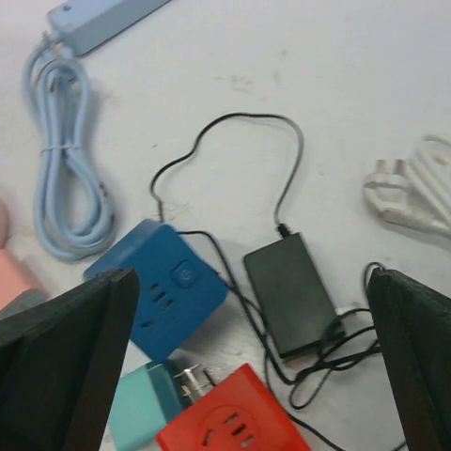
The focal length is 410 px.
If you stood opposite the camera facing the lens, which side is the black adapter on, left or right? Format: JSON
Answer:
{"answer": "left"}
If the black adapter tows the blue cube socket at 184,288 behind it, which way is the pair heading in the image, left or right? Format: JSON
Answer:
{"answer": "right"}
